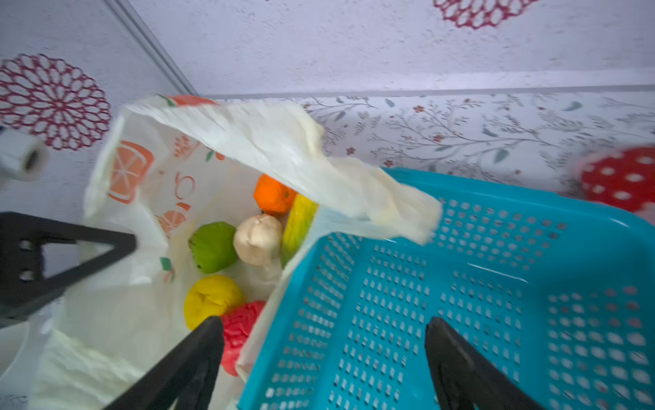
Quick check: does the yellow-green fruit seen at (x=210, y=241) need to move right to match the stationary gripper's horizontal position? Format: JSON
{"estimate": true}
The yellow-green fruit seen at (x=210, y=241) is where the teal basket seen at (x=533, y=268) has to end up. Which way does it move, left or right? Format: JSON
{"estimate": "left"}
